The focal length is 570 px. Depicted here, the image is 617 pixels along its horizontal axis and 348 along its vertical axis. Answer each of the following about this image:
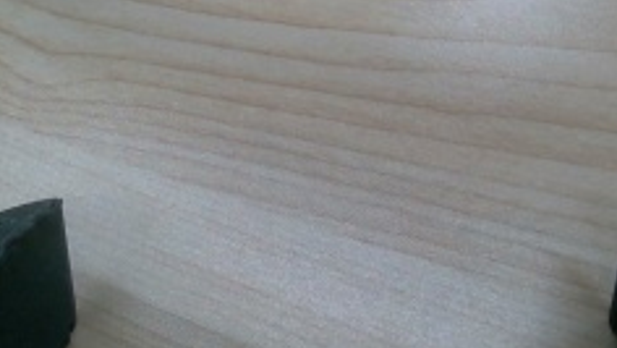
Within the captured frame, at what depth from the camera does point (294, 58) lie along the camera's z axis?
4.86 inches

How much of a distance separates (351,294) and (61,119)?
6.8 centimetres

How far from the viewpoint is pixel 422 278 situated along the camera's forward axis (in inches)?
3.99

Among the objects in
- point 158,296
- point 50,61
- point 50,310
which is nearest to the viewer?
point 50,310

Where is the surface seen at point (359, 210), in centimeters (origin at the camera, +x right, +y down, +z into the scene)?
(0.9, 0.7, 10.7)

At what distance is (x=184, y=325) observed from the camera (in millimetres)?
96

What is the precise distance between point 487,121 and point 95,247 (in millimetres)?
80

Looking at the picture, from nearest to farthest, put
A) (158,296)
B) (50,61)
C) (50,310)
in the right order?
(50,310) < (158,296) < (50,61)

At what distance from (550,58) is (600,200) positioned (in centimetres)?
3.4

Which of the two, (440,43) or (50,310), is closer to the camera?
(50,310)

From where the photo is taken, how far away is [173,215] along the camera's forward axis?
106 mm

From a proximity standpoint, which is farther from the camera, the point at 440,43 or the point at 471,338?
the point at 440,43

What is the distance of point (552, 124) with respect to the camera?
0.117m

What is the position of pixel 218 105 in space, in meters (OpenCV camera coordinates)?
(-0.019, -0.014, 0.117)

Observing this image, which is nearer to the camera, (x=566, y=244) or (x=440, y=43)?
(x=566, y=244)

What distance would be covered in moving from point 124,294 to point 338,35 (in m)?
0.071

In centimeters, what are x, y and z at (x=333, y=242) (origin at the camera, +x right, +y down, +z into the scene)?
(0.4, 1.2, 10.4)

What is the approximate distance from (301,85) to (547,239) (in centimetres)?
5.7

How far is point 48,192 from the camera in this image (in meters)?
0.107

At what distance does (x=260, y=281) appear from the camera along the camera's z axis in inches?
3.95

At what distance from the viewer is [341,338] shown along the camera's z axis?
0.315 ft

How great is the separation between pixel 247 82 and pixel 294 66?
11 mm

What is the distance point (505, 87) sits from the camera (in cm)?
12.1
